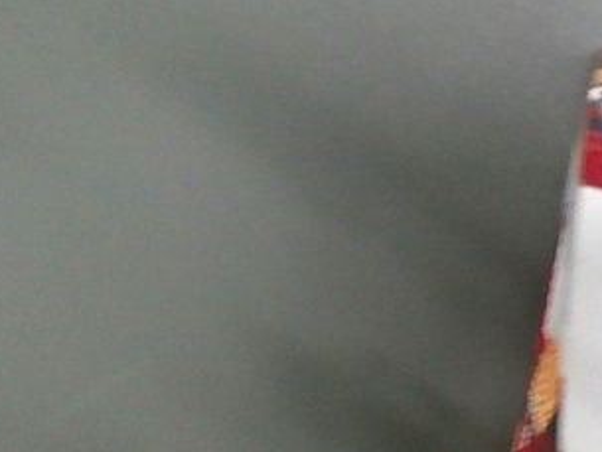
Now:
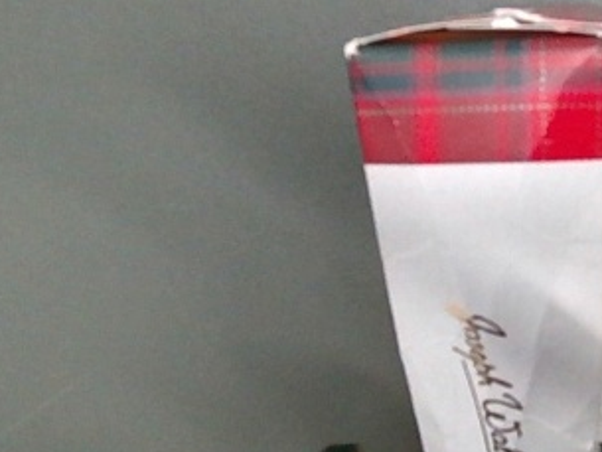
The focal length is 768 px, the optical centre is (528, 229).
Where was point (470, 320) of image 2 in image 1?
moved
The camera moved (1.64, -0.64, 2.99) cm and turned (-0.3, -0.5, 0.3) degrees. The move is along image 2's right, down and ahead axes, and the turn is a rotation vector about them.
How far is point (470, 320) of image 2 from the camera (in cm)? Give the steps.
Same point in image 1: it moved, so can't triangulate
Estimated depth ≈ 12.2 cm
